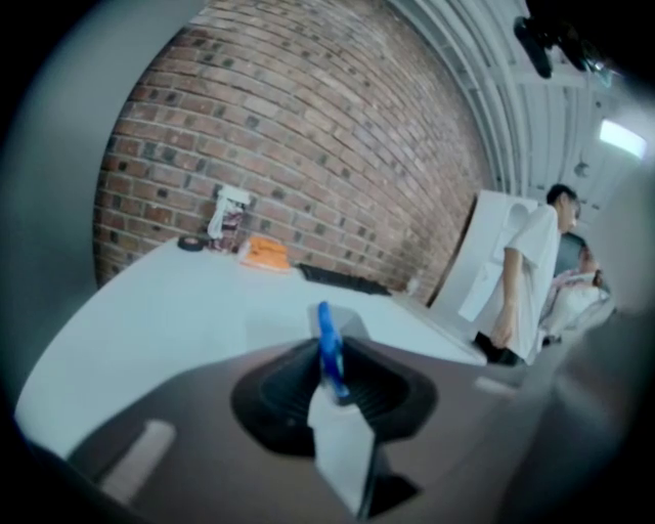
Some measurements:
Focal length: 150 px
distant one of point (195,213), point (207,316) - point (195,213)
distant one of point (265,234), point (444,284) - point (444,284)
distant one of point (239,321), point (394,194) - point (394,194)
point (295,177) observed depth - 461 mm
